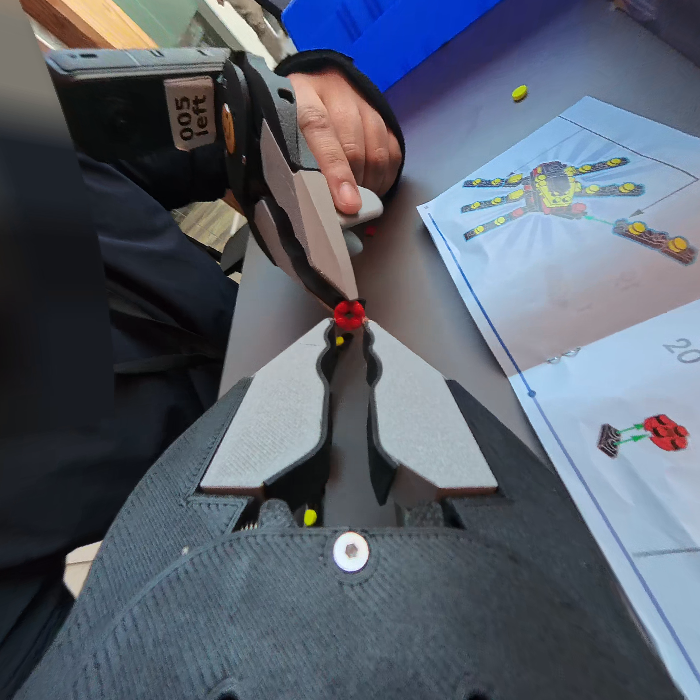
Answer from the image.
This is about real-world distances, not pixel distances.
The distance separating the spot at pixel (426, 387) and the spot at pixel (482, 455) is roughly 27 millimeters.
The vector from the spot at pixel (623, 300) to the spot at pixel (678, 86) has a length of 112 millimeters.
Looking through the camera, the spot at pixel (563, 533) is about 56 millimeters away.
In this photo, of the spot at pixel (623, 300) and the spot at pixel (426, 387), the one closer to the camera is the spot at pixel (426, 387).
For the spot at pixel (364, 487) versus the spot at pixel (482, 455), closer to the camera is the spot at pixel (482, 455).
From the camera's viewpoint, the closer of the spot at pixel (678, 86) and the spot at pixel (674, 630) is the spot at pixel (674, 630).
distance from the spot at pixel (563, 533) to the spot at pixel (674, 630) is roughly 78 millimeters
